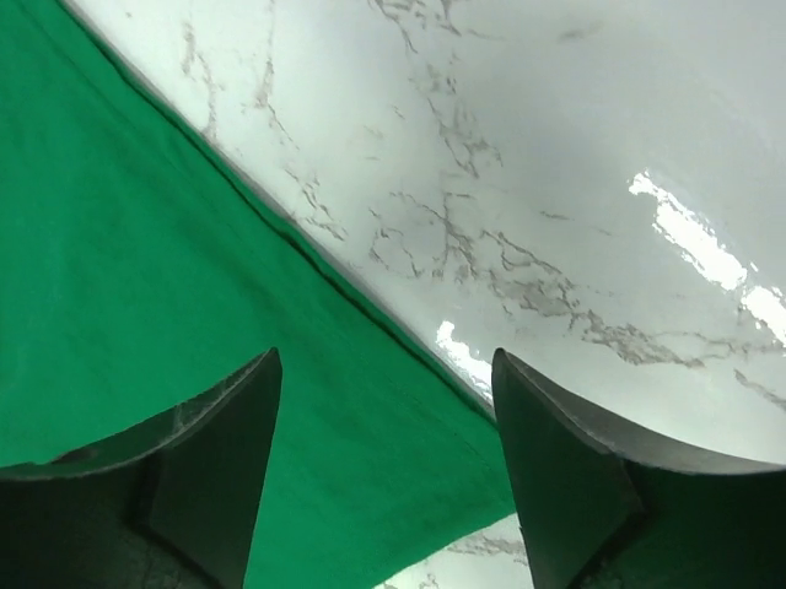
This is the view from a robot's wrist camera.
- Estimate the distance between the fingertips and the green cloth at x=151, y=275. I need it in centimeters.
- approx. 11.7 cm
